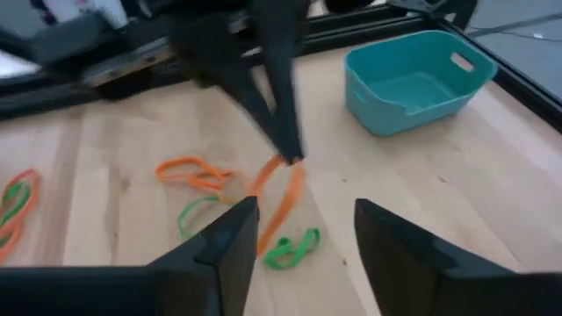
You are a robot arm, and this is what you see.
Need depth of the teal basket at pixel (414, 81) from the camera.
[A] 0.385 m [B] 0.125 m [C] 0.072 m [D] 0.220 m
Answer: A
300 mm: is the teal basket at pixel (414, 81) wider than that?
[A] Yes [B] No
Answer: B
